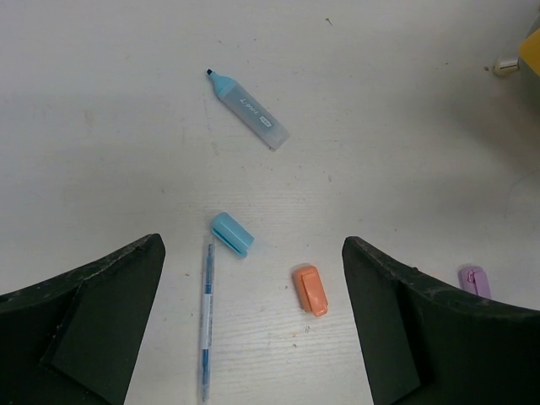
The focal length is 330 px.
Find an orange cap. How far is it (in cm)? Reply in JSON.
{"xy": [310, 290], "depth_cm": 30.8}
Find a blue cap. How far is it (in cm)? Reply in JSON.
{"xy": [228, 229], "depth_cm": 29.7}
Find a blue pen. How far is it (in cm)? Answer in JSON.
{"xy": [207, 305], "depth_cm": 30.1}
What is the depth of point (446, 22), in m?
0.396
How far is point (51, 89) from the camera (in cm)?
30.1
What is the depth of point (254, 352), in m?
0.306
